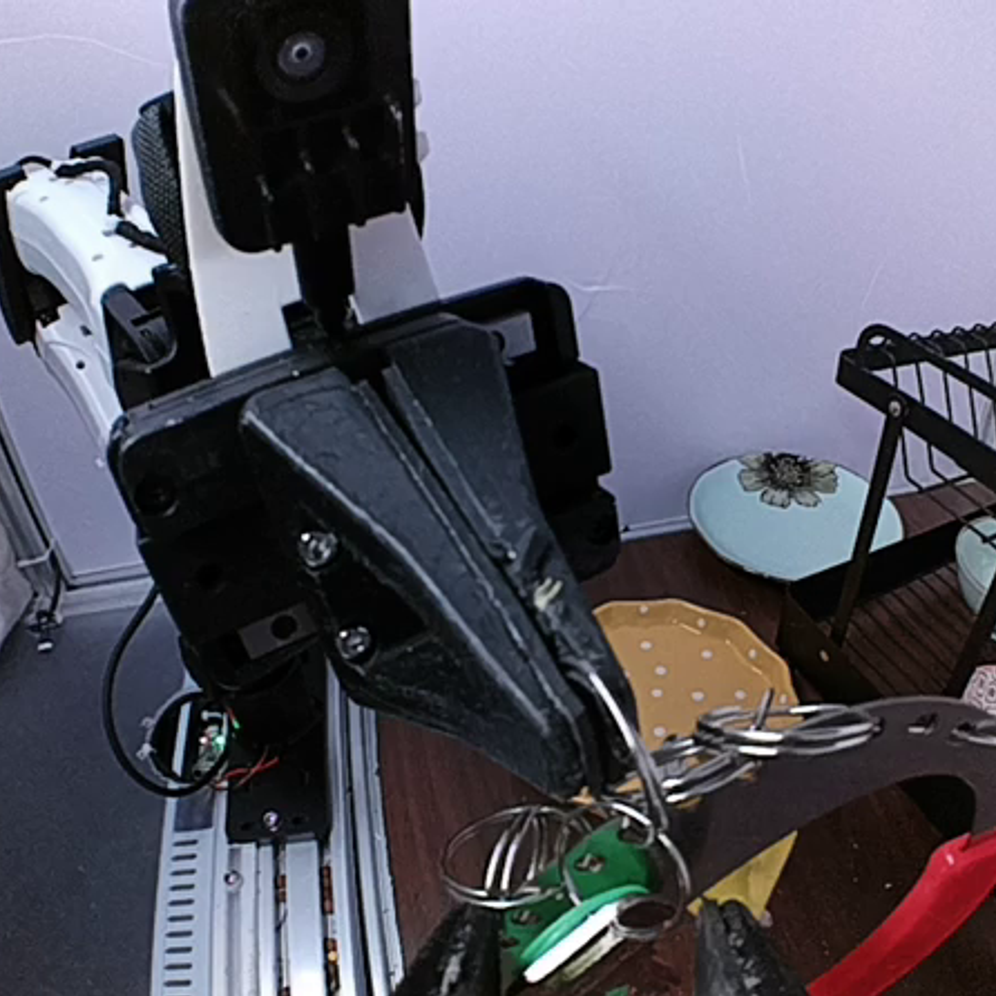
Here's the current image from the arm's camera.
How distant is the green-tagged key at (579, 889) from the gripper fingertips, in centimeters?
It measures 1.2 centimeters.
